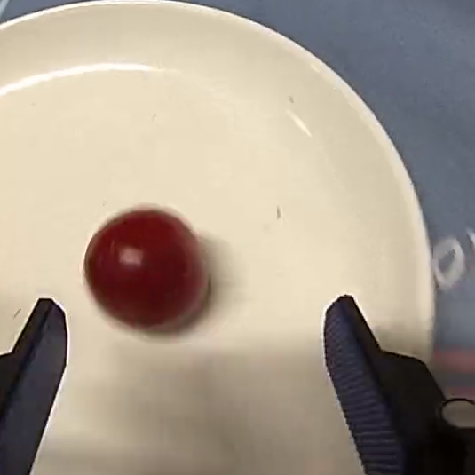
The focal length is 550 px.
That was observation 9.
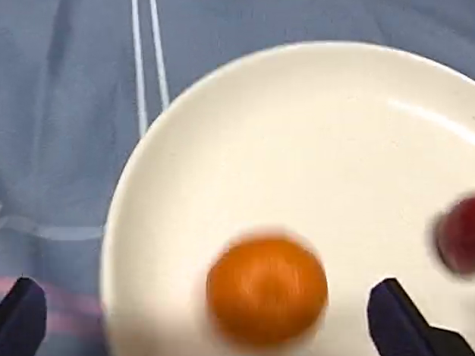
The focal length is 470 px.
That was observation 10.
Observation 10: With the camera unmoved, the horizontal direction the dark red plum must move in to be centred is left.
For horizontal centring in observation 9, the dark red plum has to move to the right.
